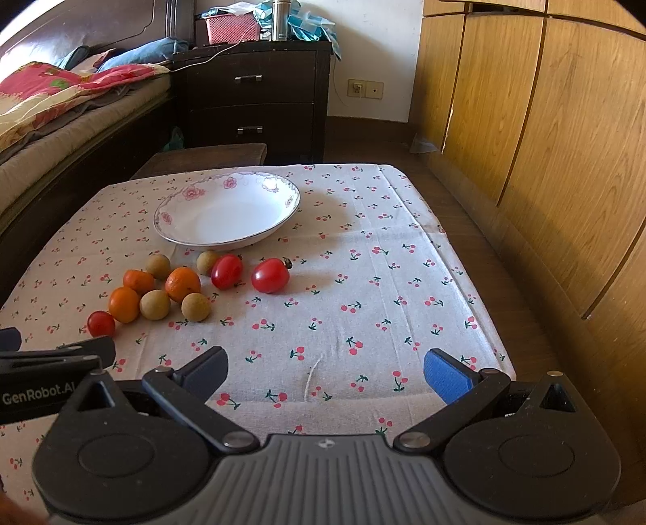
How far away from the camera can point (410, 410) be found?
7.98 inches

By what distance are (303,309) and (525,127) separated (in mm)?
738

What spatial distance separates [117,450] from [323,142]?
1.137 meters

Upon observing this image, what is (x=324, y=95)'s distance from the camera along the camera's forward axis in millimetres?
903

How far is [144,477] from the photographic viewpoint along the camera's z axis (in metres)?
0.039

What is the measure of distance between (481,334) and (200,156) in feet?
1.992

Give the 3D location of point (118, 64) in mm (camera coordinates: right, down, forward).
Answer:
(-779, -823, 696)

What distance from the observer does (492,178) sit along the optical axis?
746 millimetres

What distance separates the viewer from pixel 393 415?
0.200 meters

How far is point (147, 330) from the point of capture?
0.796 feet

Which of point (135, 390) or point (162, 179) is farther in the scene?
point (162, 179)

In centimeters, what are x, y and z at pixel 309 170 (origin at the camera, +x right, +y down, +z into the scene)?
(-2.7, -19.3, 49.2)

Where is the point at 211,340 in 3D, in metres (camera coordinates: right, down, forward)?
(-0.097, 0.049, 0.242)

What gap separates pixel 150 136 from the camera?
719 millimetres

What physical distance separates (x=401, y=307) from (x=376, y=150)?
119.9cm

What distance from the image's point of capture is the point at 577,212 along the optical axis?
0.452m

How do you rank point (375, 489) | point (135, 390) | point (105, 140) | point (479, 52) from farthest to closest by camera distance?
1. point (479, 52)
2. point (105, 140)
3. point (135, 390)
4. point (375, 489)

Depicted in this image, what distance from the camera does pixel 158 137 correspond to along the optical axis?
77.4cm

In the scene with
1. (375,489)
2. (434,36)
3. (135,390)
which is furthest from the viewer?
(434,36)

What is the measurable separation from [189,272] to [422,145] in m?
1.249

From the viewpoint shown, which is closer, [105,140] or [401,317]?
[401,317]

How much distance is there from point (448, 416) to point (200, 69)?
3.724 ft

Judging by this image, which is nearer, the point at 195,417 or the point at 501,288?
the point at 195,417
